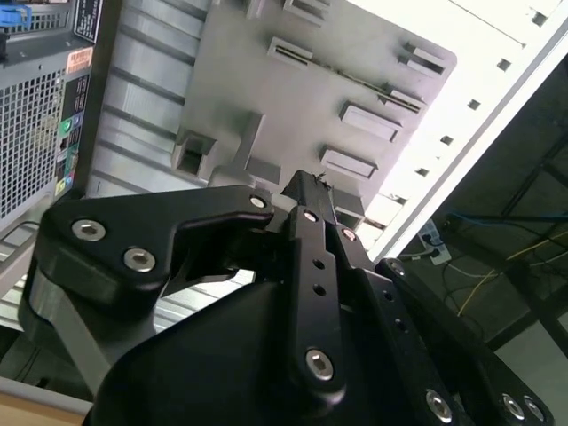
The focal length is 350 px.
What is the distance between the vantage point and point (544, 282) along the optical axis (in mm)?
1448

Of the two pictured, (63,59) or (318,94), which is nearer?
(63,59)

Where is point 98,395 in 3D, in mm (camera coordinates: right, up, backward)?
(-28, -28, -53)

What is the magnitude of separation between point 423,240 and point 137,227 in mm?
1423

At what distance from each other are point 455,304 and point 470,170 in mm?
696

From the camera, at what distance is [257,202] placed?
4.48 inches

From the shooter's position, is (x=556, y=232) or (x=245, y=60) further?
(x=556, y=232)

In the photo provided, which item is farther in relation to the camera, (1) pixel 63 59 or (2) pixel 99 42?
(2) pixel 99 42

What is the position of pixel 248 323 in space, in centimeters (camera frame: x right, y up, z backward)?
(-0.7, -2.4, -7.5)

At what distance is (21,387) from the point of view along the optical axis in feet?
2.941

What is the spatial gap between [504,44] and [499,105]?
54 millimetres

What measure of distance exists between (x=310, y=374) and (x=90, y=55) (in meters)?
0.336

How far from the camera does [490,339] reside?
1.703 m

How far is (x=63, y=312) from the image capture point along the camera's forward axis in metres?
0.071

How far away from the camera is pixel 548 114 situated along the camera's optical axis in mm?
1091

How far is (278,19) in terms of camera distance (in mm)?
294

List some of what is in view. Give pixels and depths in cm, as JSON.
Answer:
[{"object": "ram", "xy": [356, 82], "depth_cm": 31.8}]

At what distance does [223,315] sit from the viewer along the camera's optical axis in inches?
2.90
